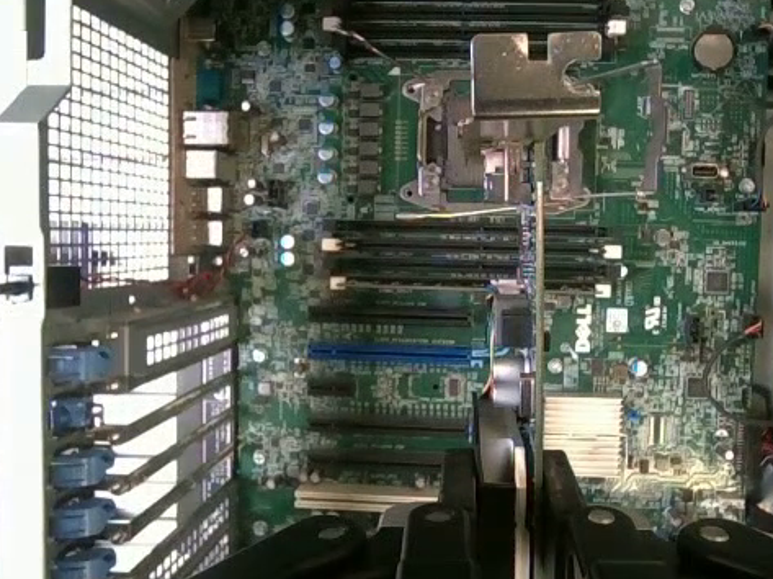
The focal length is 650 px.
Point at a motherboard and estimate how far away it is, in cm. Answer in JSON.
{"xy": [401, 169], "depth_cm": 35.0}
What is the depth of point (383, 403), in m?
0.358
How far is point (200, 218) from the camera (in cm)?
34.4
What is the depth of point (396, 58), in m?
0.347
